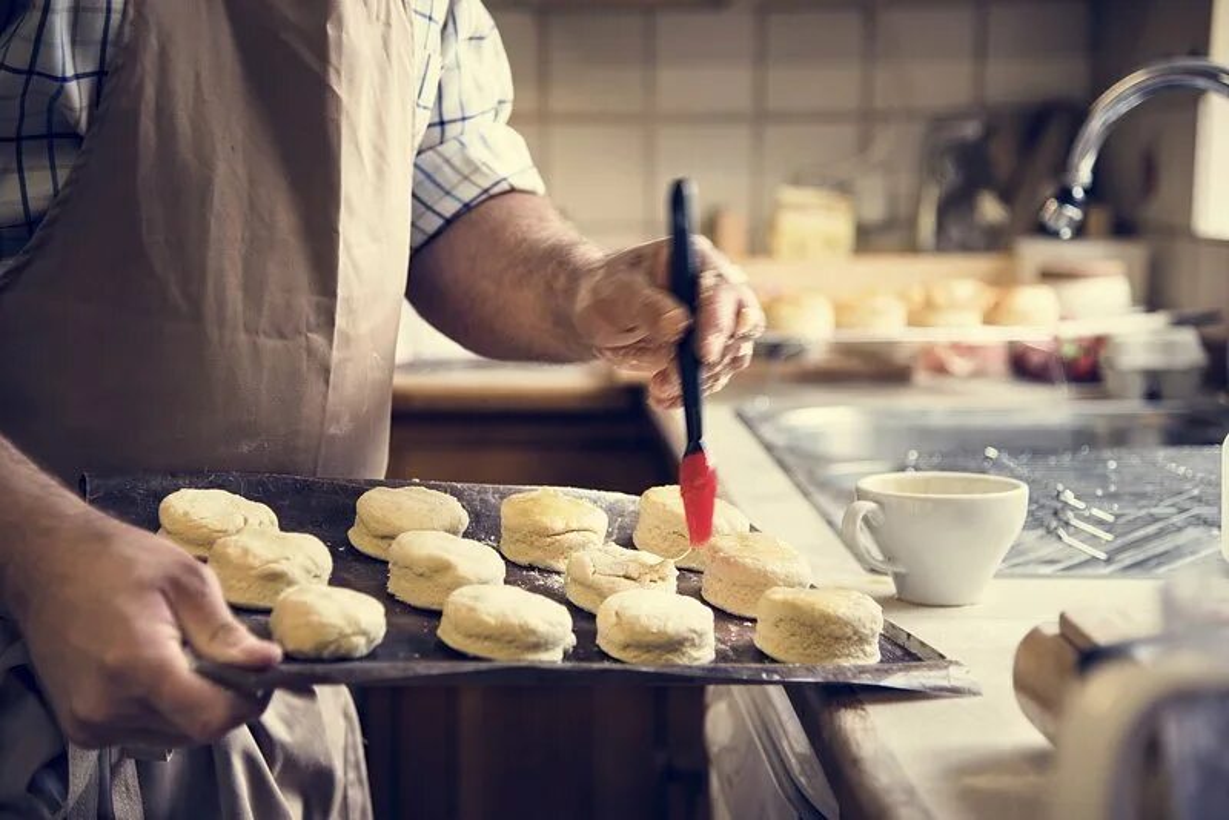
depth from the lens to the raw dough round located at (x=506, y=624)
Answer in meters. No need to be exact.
1.1 m
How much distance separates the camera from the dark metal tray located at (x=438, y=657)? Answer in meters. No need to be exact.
1.1 m
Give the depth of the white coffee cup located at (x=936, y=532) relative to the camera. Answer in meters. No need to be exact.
1.2 m
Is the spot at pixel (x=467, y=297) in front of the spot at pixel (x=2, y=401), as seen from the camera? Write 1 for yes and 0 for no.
0
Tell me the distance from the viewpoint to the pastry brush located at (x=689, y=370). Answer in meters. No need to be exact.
1.2 m
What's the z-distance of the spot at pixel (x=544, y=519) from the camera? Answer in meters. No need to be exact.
1.3 m
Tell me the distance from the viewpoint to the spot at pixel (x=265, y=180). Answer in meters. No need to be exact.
1.3 m
